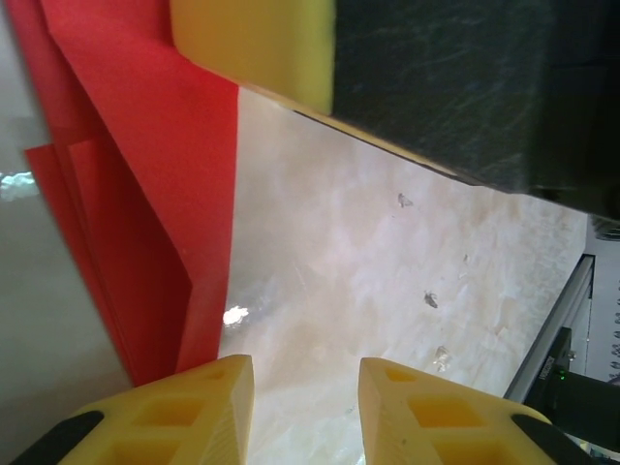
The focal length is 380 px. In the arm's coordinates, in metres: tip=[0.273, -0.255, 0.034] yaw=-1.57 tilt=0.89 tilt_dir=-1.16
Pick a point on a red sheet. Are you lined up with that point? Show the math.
Red sheet: at (142, 121)
Going straight down, the gripper lands at: (251, 350)
Error right in the picture ≈ -0.029 m
Error up in the picture ≈ 0.059 m
Picture right, in the arm's axes = (cos(yaw), sin(yaw)) = (cos(-1.57), sin(-1.57)) = (0.001, -1.000)
Picture up, in the arm's axes = (-sin(yaw), cos(yaw)) = (1.000, 0.001)
Move = error right · picture right + error up · picture up = -0.029 · (0.001, -1.000) + 0.059 · (1.000, 0.001) = (0.059, 0.029) m
Goal = tip + move = (0.273, -0.255) + (0.059, 0.029) = (0.332, -0.226) m
Distance to move = √(0.059² + 0.029²) = 0.066 m
Lined up (within 0.02 m)? 0.066 ≥ 0.02, so no
